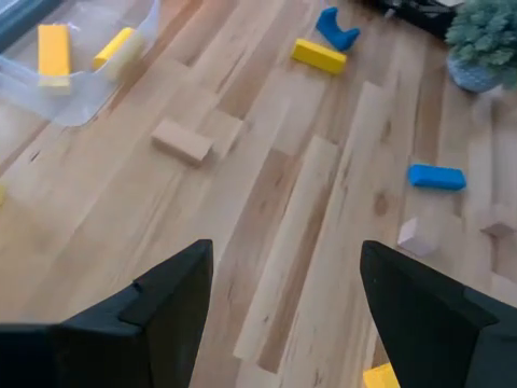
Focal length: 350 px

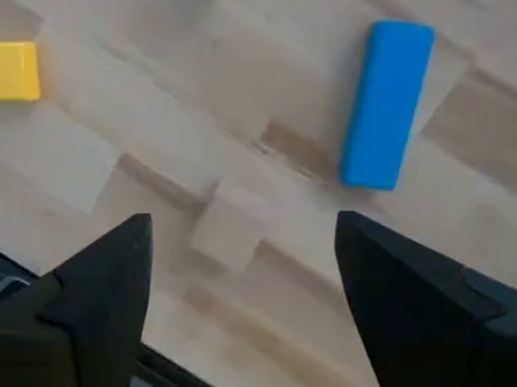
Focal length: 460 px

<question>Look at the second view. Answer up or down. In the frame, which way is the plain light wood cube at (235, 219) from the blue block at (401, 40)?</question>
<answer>down</answer>
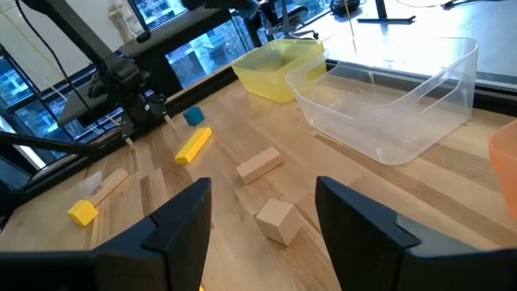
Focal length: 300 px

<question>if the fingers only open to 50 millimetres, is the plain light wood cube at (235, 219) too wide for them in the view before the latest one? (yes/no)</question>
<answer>no</answer>
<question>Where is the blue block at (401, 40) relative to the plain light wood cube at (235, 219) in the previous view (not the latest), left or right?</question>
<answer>right</answer>
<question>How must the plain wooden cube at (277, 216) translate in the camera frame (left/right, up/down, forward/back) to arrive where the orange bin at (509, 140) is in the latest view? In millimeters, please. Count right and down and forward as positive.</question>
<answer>(156, -76, -79)</answer>
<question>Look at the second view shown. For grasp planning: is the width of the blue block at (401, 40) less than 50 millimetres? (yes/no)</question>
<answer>yes</answer>
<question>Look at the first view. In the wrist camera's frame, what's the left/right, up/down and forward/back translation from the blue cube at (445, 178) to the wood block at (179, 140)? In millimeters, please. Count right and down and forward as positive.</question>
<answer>(-330, -37, -75)</answer>
